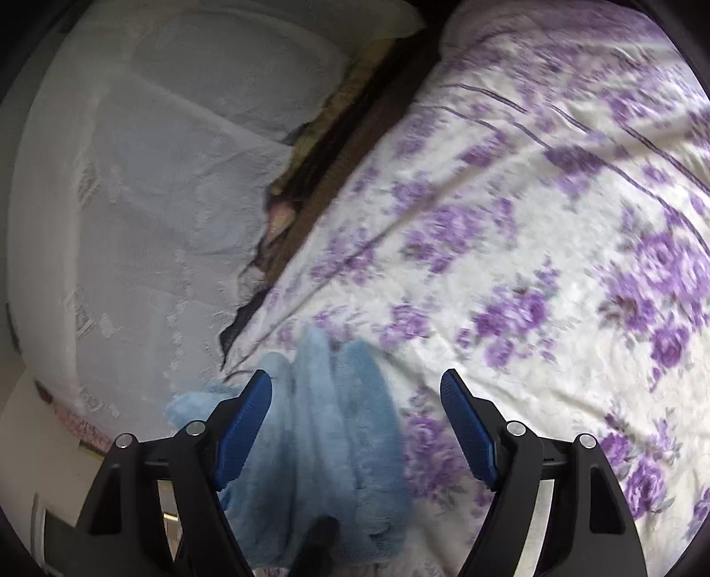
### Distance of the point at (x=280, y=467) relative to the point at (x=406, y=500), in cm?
8.6 cm.

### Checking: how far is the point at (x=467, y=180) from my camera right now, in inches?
7.2 in.

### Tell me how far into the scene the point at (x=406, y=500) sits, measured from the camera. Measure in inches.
4.8 in.

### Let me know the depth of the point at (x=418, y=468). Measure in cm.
13.4 cm.

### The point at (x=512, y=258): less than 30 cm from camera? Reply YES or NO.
YES.

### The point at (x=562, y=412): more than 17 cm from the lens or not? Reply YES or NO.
NO.

